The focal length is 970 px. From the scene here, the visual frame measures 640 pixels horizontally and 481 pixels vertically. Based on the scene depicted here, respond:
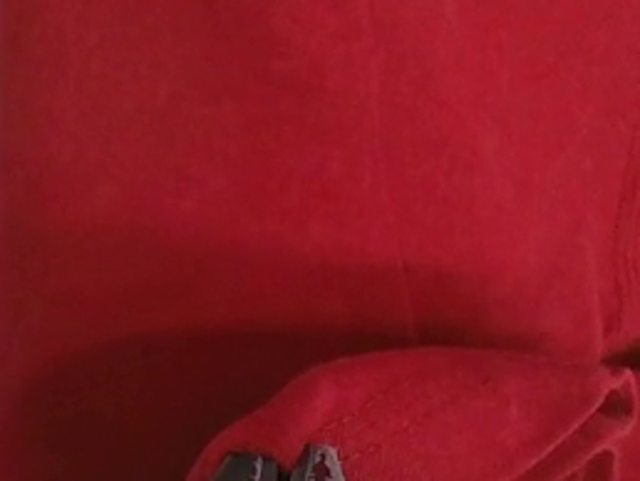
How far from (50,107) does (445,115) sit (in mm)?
93

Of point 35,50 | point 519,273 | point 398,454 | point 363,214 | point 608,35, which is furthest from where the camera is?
point 608,35

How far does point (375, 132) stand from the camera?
212 millimetres

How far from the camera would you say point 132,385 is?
18.9cm

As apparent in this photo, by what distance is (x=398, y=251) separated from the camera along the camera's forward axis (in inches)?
8.66

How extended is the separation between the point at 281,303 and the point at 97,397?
4.3 cm

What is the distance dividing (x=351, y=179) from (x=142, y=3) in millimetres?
58

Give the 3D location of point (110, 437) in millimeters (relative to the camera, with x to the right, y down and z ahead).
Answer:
(-41, 39, 188)

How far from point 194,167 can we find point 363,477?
68 millimetres

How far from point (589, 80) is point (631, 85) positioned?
1.9cm

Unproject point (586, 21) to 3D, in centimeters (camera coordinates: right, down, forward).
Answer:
(7.1, -5.8, 25.9)

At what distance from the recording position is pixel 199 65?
186 mm

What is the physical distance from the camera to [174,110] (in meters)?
0.184

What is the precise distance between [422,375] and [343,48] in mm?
70

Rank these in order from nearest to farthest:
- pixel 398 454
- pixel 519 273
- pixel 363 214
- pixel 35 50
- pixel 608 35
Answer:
pixel 35 50, pixel 398 454, pixel 363 214, pixel 519 273, pixel 608 35

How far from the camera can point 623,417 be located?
0.238m

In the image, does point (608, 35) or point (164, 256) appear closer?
point (164, 256)

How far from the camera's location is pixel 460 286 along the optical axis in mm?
233

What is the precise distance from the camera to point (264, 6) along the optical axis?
0.622 ft

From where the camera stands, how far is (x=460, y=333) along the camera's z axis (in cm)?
23.6

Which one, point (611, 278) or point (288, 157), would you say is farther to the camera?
point (611, 278)

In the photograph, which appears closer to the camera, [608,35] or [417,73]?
[417,73]

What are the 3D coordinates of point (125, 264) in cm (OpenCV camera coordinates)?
(-3.7, 0.5, 18.4)
